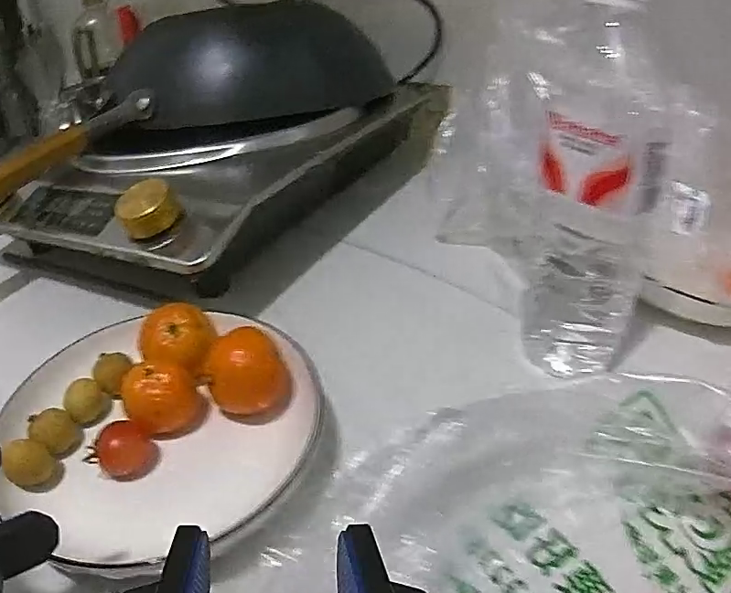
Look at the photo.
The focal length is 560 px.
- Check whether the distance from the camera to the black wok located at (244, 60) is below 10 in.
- No.
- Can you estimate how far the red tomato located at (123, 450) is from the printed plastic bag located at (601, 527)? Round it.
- 9 in.
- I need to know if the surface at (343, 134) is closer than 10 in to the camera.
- No.
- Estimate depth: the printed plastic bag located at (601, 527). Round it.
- 9 in.
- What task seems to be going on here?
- A gripper seems to be reaching toward a plate of fruit on a counter, perhaps to pick up or sort something.
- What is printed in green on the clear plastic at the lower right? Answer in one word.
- Characters
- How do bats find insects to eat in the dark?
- Many bats make high-pitched calls and listen for the echoes that bounce back from insects.
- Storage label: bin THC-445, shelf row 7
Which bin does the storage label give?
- Bin THC-445
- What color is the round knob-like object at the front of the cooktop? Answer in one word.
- Gold
